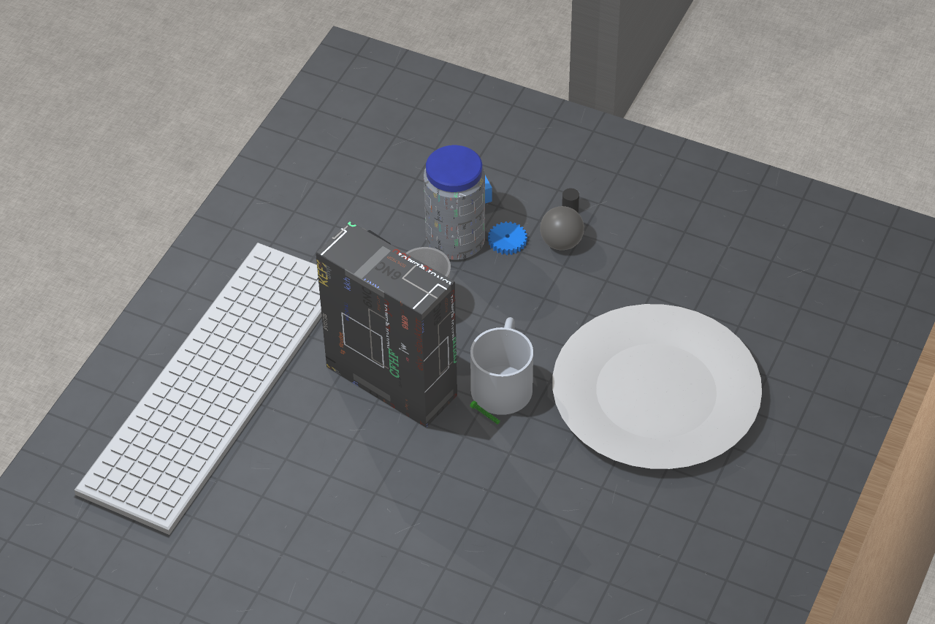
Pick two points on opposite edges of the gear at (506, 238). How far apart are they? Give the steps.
Real size ≈ 5.0 cm
Edges: (488, 238), (527, 238)
Size in pixels = 527 - 488 = 39 px
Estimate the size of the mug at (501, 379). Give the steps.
Real size ≈ 10.5 cm
Edges: (501, 327), (501, 414)
Size in pixels = 414 - 327 = 87 px
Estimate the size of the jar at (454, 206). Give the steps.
Real size ≈ 15.2 cm
Edges: (454, 145), (454, 259)
Size in pixels = 259 - 145 = 114 px
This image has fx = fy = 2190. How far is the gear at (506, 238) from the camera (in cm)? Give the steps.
Depth = focal length * real size / size in pixels = 2190 * 5.0 / 39 = 280.8 cm
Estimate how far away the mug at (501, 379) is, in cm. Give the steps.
Depth = focal length * real size / size in pixels = 2190 * 10.5 / 87 = 264.3 cm
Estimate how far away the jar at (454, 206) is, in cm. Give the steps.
Depth = focal length * real size / size in pixels = 2190 * 15.2 / 114 = 292.0 cm
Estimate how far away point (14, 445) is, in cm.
351.8
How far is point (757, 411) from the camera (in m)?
2.644
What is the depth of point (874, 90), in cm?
401.8
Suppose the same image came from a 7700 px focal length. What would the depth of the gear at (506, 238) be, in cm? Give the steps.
Depth = focal length * real size / size in pixels = 7700 * 5.0 / 39 = 987.2 cm
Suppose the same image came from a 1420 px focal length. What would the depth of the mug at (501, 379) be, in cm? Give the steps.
Depth = focal length * real size / size in pixels = 1420 * 10.5 / 87 = 171.4 cm
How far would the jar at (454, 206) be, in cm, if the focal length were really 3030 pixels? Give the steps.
Depth = focal length * real size / size in pixels = 3030 * 15.2 / 114 = 404.0 cm
